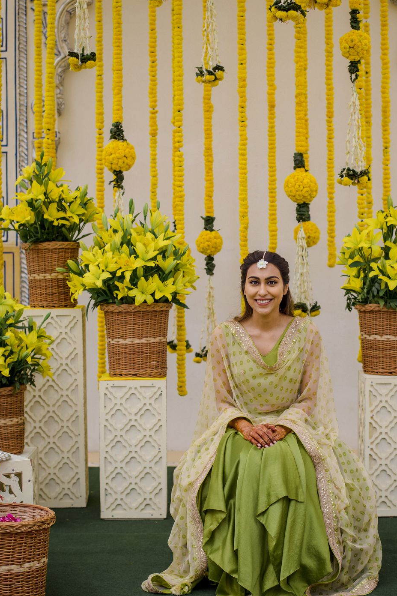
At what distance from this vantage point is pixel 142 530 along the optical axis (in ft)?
12.1

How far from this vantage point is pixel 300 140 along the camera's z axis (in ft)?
13.2

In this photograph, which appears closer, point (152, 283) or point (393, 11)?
point (152, 283)

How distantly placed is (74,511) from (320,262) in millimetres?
1959

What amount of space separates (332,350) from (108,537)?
6.38 ft

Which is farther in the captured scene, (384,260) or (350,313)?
(350,313)

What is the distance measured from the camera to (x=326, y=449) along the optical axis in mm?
2967

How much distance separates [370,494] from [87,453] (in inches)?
65.0

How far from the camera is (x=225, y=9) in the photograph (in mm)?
5030

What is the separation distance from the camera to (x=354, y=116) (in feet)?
12.8

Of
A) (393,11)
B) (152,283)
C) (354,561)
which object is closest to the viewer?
(354,561)

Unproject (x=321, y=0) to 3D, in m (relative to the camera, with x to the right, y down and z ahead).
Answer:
(0.41, -0.99, 2.99)

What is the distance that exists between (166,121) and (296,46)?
4.22 feet

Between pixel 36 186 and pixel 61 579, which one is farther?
pixel 36 186

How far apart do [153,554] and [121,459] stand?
1.77ft

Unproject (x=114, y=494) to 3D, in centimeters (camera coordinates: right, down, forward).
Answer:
(-35, 82, 382)

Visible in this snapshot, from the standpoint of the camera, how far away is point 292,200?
13.7ft

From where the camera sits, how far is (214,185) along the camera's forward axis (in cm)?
507

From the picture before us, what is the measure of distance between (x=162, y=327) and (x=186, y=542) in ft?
3.55

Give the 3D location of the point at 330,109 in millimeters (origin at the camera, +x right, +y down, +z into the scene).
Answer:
(633, -903, 4323)

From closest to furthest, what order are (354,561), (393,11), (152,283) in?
(354,561) → (152,283) → (393,11)

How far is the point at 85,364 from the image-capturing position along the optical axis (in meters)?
4.06

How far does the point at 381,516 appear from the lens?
382 cm
